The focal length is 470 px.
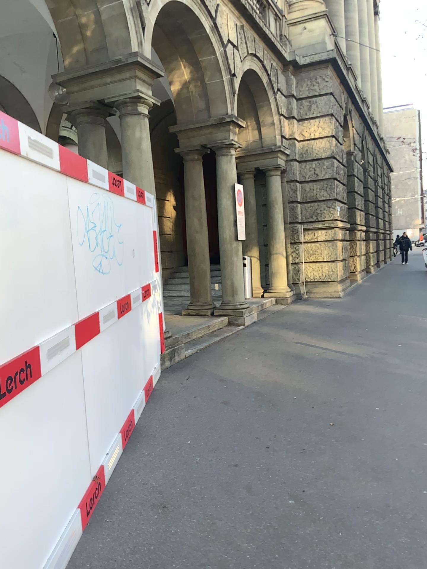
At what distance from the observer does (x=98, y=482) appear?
279 centimetres

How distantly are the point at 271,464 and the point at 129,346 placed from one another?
60.5 inches

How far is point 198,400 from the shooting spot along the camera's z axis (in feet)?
15.2

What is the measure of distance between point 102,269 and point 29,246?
1.22m

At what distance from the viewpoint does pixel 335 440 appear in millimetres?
3588

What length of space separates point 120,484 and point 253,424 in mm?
1303

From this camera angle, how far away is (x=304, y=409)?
4.24 meters

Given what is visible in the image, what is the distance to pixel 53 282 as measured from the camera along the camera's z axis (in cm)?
237

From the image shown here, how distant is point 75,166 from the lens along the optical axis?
111 inches

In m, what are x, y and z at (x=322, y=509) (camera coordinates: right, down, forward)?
(0.63, 1.32, 2.70)

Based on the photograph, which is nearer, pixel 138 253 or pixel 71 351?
pixel 71 351

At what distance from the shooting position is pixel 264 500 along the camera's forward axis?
2820mm

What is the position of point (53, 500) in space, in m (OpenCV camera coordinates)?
(-0.75, 1.05, 2.23)

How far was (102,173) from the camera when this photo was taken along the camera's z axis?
134 inches

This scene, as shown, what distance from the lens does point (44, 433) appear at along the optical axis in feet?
7.13

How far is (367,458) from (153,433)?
167 centimetres

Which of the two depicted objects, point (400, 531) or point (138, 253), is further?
point (138, 253)

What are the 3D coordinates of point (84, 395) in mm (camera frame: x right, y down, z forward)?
(-758, 695, 2793)

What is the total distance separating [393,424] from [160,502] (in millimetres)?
2050

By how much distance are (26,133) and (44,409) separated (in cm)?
126
